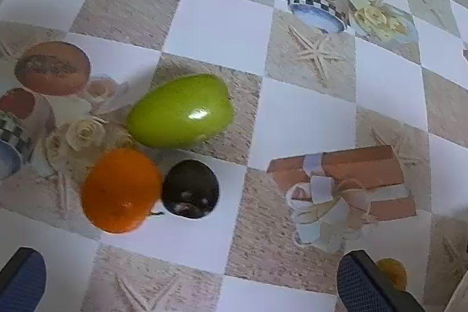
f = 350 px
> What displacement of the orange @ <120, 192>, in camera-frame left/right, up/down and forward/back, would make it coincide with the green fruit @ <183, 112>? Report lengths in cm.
right by 2.7 centimeters; up by 3.6 centimeters; forward by 2.1 centimeters
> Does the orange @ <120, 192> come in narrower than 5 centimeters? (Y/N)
Y
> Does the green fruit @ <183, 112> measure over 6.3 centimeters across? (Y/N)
N
